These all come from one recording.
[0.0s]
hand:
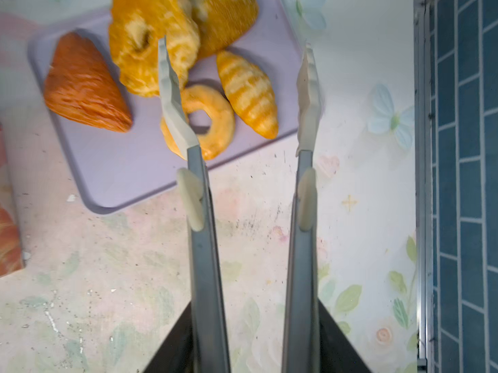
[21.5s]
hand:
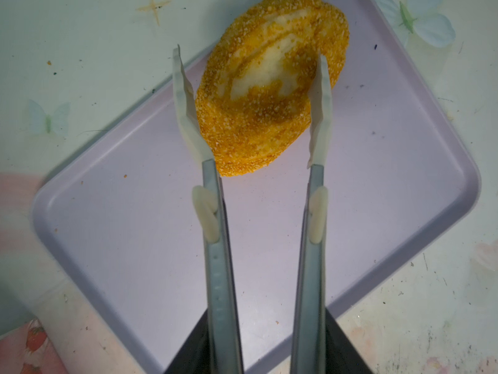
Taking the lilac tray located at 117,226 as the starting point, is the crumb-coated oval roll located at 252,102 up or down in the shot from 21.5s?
up
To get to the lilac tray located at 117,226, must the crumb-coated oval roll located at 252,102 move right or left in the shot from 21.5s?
left
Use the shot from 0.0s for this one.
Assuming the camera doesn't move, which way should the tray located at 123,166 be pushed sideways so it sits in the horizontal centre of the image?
right
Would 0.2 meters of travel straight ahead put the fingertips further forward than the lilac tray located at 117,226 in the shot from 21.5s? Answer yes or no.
yes
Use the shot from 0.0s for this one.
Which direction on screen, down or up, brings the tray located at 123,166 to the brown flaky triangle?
up
